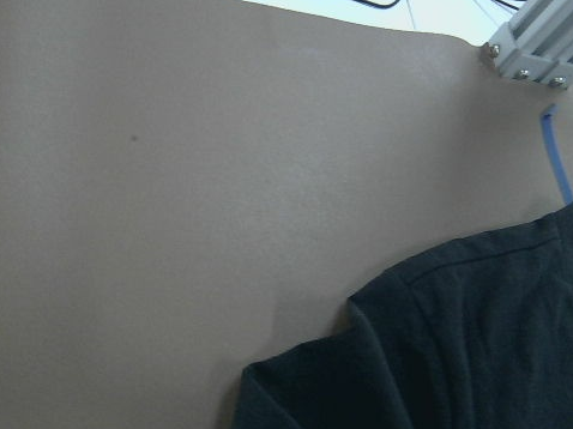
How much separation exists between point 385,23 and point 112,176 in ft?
1.309

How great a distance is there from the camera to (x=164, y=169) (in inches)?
10.90

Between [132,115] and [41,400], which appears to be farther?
[132,115]

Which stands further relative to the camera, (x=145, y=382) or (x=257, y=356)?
(x=257, y=356)

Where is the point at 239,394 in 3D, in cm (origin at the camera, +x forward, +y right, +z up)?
(23.4, -2.0, -7.6)

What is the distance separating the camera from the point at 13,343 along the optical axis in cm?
21.6

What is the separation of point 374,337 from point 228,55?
0.183 metres

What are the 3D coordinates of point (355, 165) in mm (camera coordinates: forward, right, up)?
(321, 39, 28)

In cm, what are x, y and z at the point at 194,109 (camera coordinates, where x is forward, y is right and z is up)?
(30.2, -5.0, 5.7)

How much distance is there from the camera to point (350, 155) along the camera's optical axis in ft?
1.061

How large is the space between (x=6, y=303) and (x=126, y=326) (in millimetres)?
48

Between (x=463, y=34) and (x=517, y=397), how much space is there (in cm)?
44.4

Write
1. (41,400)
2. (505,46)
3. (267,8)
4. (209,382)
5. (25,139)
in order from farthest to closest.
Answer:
1. (505,46)
2. (267,8)
3. (25,139)
4. (209,382)
5. (41,400)

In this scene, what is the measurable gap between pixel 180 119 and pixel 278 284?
103 millimetres

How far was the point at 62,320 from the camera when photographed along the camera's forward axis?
0.226 m

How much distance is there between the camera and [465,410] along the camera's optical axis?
0.260 metres

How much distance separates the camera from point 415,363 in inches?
10.45

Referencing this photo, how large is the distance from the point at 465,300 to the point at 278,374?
0.116 meters

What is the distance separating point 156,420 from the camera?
220 millimetres

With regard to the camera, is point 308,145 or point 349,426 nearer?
point 349,426

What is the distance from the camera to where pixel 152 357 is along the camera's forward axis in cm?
23.1

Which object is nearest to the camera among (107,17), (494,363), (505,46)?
(494,363)

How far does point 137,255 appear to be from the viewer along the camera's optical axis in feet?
0.821
